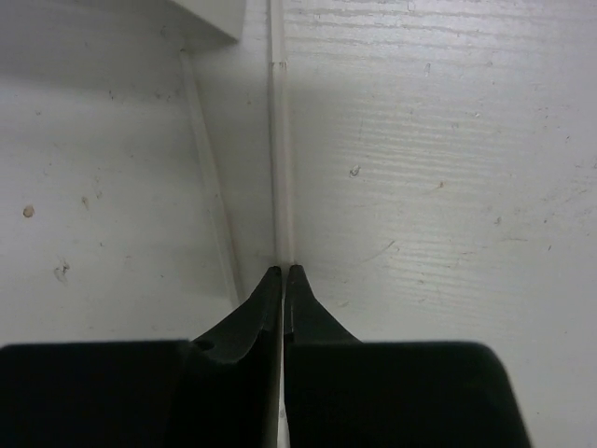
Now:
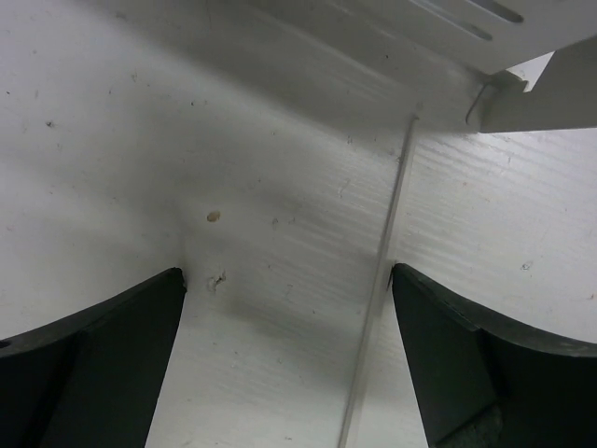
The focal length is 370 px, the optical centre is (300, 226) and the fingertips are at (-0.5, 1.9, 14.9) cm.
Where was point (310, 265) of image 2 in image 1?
[136, 231]
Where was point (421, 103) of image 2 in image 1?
[164, 28]
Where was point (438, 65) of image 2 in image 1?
out of view
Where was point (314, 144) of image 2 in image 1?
[80, 111]
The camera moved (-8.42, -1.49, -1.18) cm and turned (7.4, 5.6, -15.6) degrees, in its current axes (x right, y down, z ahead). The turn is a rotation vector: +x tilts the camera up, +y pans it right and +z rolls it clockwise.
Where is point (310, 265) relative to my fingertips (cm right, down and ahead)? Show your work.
Match in image 1: (136, 231)
Lens distortion: small
Corrected for the turn = (136, 231) rotated by (-7.4, -5.6, 15.6) degrees = (89, 228)
Shift in x = 89 - 310 = -221 px
Pixels from centre = 89 - 300 = -211 px
Depth = (focal length * move right - pixels from centre * move ahead) / shift = (370 * (-8.42) - (-211) * (-1.18)) / (-221) = (-3115.4 - 248.98) / (-221) = -3364.38 / (-221) = 15.2 cm
Right of the camera = (x - centre x) * depth / focal length = (310 - 300) * 15.2 / 370 = 0.4 cm
Down from the camera = (y - centre y) * depth / focal length = (265 - 226) * 15.2 / 370 = 1.6 cm
From the fingertips = (right, down, depth) - fingertips = (0.4, 1.6, 15.2) - (-0.5, 1.9, 14.9) = (0.9, -0.3, 0.3) cm
Between the fingers? yes
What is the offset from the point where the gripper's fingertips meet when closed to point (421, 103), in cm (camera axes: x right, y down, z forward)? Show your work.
Match in image 1: (164, 28)
Lens distortion: small
Corrected for the turn = (164, 28) rotated by (-7.4, -5.6, 15.6) degrees = (183, 48)
Shift in x = 183 - 421 = -238 px
Pixels from centre = 183 - 300 = -117 px
Depth = (focal length * move right - pixels from centre * move ahead) / shift = (370 * (-8.42) - (-117) * (-1.18)) / (-238) = (-3115.4 - 138.06) / (-238) = -3253.46 / (-238) = 13.7 cm
Right of the camera = (x - centre x) * depth / focal length = (421 - 300) * 13.7 / 370 = 4.5 cm
Down from the camera = (y - centre y) * depth / focal length = (103 - 226) * 13.7 / 370 = -4.6 cm
From the fingertips = (right, down, depth) - fingertips = (4.5, -4.6, 13.7) - (-0.5, 1.9, 14.9) = (5.0, -6.5, -1.2) cm
Between the fingers? no
